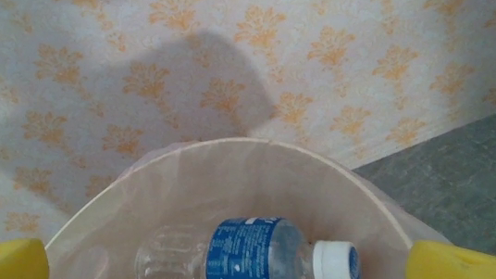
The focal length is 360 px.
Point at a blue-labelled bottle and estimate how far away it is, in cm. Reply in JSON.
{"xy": [255, 267], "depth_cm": 21.8}
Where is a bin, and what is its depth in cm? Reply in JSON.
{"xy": [213, 181], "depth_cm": 28.6}
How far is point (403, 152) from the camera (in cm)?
54.6
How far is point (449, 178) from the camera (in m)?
0.49
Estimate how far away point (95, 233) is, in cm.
28.0
